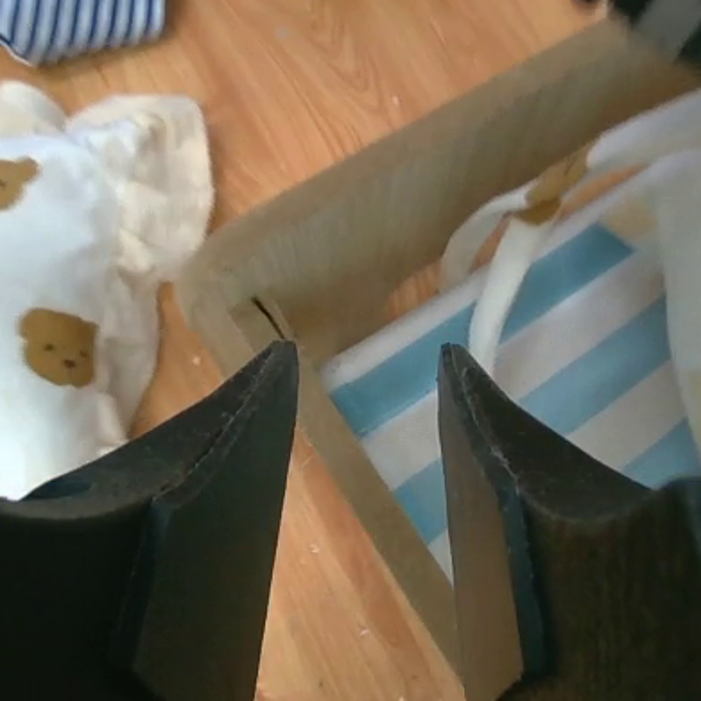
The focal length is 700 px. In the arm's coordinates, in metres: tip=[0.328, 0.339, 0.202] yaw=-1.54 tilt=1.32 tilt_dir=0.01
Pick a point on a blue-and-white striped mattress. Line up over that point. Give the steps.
Blue-and-white striped mattress: pixel (583, 355)
Where the gripper would land: (359, 430)
Gap right in the picture ≈ 0.080 m
Gap up in the picture ≈ 0.034 m
Picture right, in the arm's axes = (cos(yaw), sin(yaw)) = (cos(-1.54), sin(-1.54)) = (0.031, -1.000)
Picture up, in the arm's axes = (-sin(yaw), cos(yaw)) = (1.000, 0.031)
Move = gap right * picture right + gap up * picture up = 0.080 * (0.031, -1.000) + 0.034 * (1.000, 0.031) = (0.036, -0.079) m
Target = tip + move = (0.328, 0.339) + (0.036, -0.079) = (0.364, 0.260) m
Length of the move = sqrt(0.036^2 + (-0.079)^2) = 0.087 m
Lined up before moving (within 0.02 m)? 0.087 >= 0.02, so no
